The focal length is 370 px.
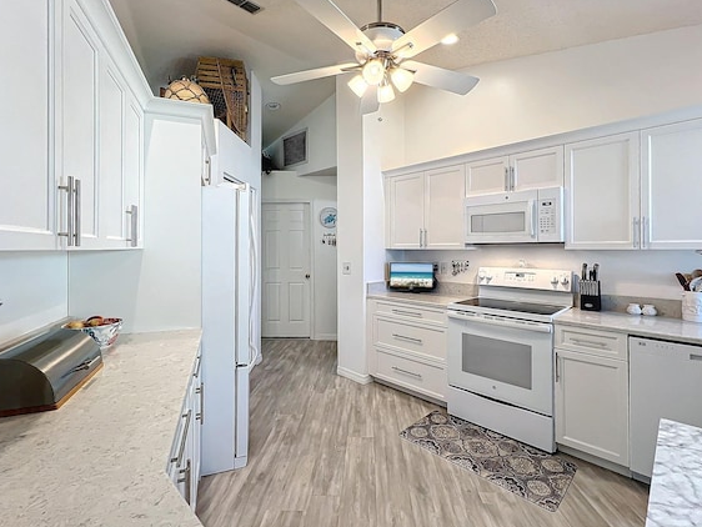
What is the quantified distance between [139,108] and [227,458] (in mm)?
2074

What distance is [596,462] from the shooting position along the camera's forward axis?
2.28 m

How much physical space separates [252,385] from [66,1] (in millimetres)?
3275

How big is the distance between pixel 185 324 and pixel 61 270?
66 centimetres

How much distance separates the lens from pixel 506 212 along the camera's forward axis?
2.96 m

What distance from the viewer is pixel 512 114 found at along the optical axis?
3.21 metres

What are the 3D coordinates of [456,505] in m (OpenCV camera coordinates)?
(0.57, 1.29, 1.98)

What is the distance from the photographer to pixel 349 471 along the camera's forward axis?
228 centimetres

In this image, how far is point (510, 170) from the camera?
2943 mm

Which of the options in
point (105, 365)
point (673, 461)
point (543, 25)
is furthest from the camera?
point (543, 25)

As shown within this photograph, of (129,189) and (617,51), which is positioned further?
(617,51)

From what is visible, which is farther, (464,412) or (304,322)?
(304,322)

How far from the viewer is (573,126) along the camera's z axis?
2.87 m

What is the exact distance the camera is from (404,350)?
3415 mm

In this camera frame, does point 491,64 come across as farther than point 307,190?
No

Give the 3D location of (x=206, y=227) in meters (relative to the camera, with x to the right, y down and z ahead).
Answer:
(-0.84, -0.21, 2.16)

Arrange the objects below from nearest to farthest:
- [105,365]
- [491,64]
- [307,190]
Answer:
[105,365] < [491,64] < [307,190]

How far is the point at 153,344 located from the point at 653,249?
9.78ft

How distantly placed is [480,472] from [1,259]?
2593 mm

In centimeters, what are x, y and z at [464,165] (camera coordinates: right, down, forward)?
(102, -88, 325)

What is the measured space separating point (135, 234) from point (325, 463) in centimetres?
176

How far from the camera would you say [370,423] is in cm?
289

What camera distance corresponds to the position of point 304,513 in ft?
6.34
